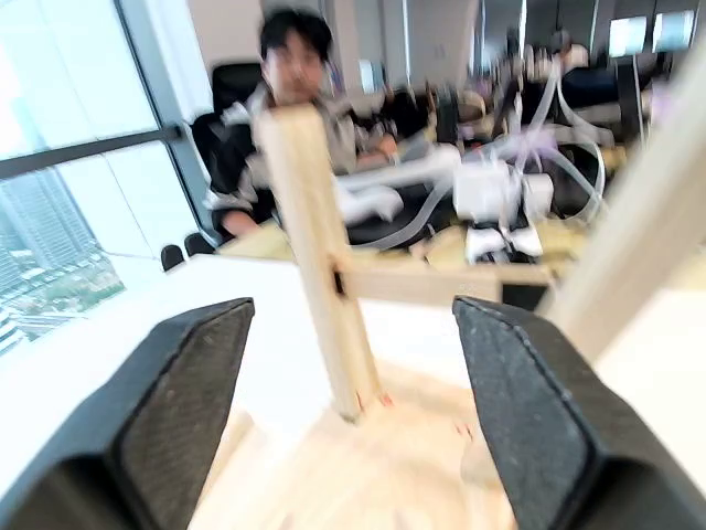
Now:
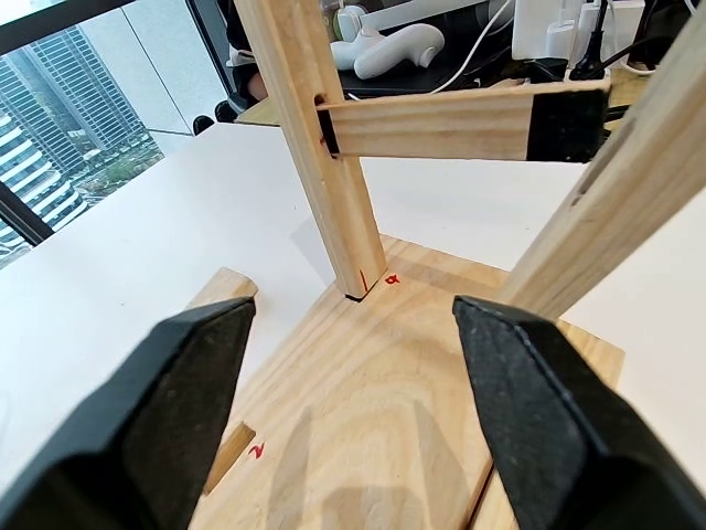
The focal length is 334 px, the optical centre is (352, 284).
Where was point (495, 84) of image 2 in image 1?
[444, 230]
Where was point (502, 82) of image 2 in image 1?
[449, 228]
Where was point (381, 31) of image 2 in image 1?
[350, 191]
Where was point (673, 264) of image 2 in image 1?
[632, 382]
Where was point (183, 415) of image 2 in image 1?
on the gripper
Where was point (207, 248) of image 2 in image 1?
hidden
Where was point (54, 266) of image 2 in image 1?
out of view
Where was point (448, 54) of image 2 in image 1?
[404, 206]
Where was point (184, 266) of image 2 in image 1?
hidden
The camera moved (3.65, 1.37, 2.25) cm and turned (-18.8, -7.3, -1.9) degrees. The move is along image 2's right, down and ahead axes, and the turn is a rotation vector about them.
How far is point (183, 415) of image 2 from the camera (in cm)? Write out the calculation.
Match in image 1: it moves with the camera, so can't triangulate
Depth by eye ≈ 6.5 cm
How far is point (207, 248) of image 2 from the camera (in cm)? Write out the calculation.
Match in image 1: hidden, so can't triangulate
Depth by eye ≈ 35.4 cm
